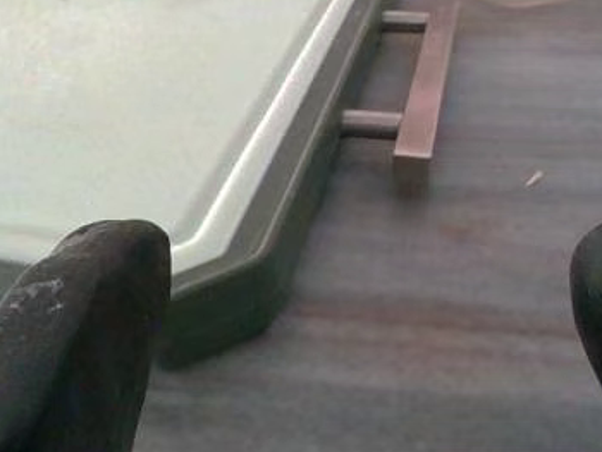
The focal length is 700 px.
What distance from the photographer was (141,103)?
0.224 metres

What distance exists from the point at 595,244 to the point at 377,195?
0.395 feet

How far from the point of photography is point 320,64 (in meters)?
0.241

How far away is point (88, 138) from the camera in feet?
0.681

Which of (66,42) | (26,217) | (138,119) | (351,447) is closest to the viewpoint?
(351,447)

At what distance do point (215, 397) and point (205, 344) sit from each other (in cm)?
1.2

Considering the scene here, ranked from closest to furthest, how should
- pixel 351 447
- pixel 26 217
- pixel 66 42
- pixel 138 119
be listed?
pixel 351 447 < pixel 26 217 < pixel 138 119 < pixel 66 42

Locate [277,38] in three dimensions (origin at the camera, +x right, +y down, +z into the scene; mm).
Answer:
(-9, -70, 261)

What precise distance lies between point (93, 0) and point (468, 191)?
0.183m

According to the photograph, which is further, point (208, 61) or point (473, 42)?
point (473, 42)

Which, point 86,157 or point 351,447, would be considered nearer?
point 351,447

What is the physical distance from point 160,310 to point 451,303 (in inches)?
3.75

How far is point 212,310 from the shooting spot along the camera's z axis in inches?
6.21

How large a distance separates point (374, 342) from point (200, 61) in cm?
12.9

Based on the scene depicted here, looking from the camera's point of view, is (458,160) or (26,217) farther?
(458,160)

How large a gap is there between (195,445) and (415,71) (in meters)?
0.158

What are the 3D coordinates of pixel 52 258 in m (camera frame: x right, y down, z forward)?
(-0.029, 0.004, 0.084)

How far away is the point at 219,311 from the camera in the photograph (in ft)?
0.521

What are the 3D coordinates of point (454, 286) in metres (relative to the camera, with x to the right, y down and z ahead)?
(0.040, 0.016, 0.182)

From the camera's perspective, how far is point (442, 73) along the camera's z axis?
24.8 cm

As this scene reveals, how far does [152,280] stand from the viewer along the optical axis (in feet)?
0.317

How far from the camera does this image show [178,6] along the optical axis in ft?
0.957

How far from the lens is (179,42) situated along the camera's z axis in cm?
26.1
